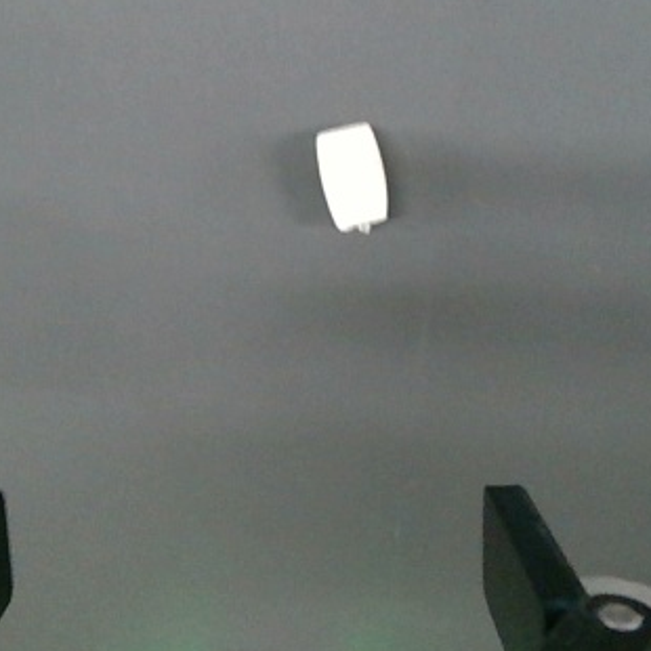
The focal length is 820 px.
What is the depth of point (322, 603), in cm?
64.0
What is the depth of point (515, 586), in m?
0.13
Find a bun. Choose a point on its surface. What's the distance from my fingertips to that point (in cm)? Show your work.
Where the fingertips would meet: pixel (249, 541), depth ≈ 16.4 cm
Bun: pixel (351, 179), depth ≈ 49.5 cm
Forward = object depth - fingertip depth = 49.5 - 16.4 = 33.1 cm
Right of the fingertips ≈ 4.1 cm
Down from the fingertips ≈ -9.5 cm
Straight-line distance = sqrt(forward^2 + right^2 + down^2) = sqrt(33.1^2 + 4.1^2 + (-9.5)^2) = 34.7 cm
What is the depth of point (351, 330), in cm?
56.1
